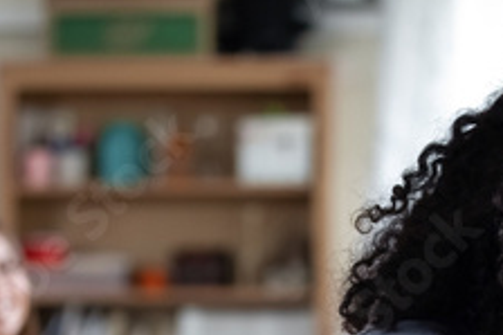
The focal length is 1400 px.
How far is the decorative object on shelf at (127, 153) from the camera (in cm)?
483.2
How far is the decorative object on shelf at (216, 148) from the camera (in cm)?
503.1
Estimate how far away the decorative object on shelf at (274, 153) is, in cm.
480.5
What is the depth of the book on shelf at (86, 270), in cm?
481.2
